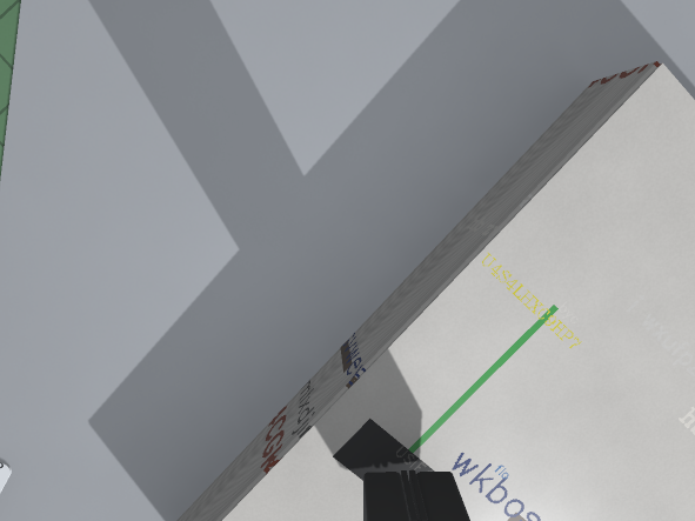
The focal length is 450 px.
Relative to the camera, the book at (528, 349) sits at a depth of 12.5 centimetres.
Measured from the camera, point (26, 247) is 13.8 centimetres away.
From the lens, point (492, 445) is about 13.0 centimetres away.
